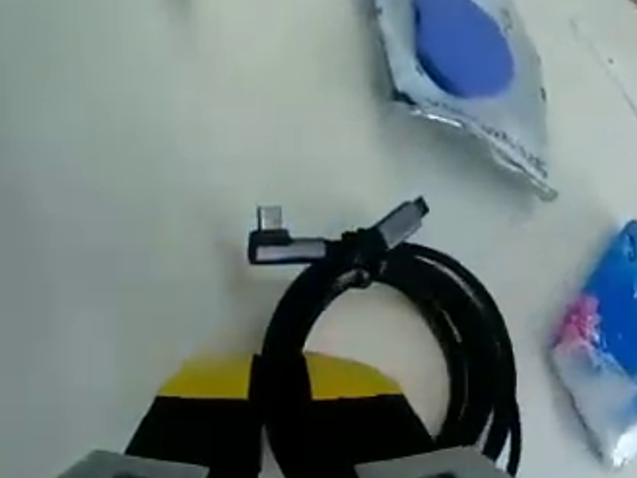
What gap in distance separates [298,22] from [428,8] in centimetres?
9.0

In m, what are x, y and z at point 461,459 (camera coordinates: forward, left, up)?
(0.066, -0.027, -0.042)

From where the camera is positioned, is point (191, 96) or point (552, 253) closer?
point (191, 96)

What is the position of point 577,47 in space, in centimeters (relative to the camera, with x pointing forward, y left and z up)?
(32.9, -27.5, 18.2)

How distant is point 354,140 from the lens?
177mm

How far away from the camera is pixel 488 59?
0.721ft

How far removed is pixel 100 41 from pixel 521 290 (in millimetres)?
227

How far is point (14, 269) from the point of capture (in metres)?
0.110

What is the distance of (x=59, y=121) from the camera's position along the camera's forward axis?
0.435ft

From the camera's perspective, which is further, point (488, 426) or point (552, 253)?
point (552, 253)

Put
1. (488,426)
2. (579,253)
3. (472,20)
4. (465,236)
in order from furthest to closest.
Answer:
(472,20), (579,253), (465,236), (488,426)

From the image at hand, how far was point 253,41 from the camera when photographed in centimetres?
18.0

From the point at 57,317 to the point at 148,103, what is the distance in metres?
0.091

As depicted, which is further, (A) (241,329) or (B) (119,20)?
(B) (119,20)

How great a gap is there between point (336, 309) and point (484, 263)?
0.250ft

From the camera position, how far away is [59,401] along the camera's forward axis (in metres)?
0.102

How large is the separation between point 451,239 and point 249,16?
14.8 centimetres

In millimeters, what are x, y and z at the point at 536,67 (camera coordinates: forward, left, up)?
(238, -155, 112)

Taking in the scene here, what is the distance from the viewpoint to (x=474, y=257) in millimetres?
175

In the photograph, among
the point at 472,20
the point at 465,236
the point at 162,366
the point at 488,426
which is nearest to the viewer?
the point at 162,366

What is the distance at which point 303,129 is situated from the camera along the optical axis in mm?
170

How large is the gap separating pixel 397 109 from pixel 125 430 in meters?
0.179

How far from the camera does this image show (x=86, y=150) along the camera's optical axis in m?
0.133
